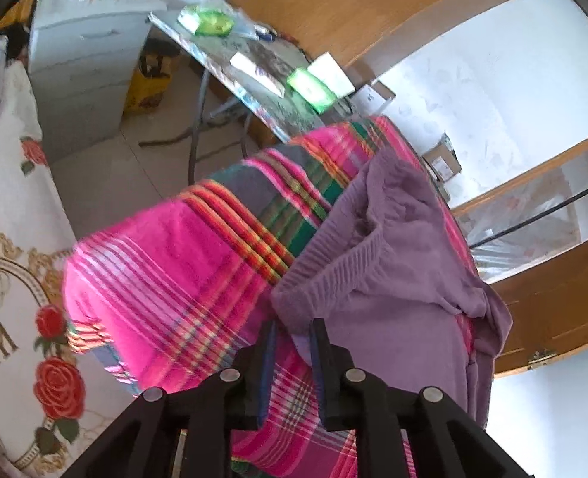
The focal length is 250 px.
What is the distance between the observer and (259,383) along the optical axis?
0.07 meters

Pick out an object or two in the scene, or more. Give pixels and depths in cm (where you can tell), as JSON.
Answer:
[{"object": "rose-printed quilt", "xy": [12, 259]}, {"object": "folding table", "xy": [255, 77], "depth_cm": 48.3}, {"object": "purple fleece garment", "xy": [384, 267]}, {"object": "pink plaid bedspread", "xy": [173, 267], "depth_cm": 11.9}]

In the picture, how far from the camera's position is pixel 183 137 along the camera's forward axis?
2.679 ft

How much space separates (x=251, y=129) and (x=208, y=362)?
49.76 inches

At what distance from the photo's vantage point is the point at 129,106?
79.2 cm

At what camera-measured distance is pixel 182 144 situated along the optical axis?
0.98 metres

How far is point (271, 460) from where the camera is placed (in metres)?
0.10

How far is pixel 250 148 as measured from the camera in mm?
1182

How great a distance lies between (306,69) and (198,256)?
0.65 meters

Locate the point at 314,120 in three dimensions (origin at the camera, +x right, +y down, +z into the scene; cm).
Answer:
(5.0, -29.1, 57.5)

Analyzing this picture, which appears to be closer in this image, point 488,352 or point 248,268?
point 248,268

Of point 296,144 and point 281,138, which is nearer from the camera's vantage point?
point 296,144

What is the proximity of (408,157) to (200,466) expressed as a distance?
612 mm

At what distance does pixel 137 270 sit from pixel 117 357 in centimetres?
4.6

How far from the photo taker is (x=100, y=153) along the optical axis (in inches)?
28.29

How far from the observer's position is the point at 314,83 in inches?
22.15

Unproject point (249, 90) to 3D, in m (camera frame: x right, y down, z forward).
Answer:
(-0.091, -0.307, 0.454)

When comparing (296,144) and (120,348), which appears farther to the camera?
(296,144)
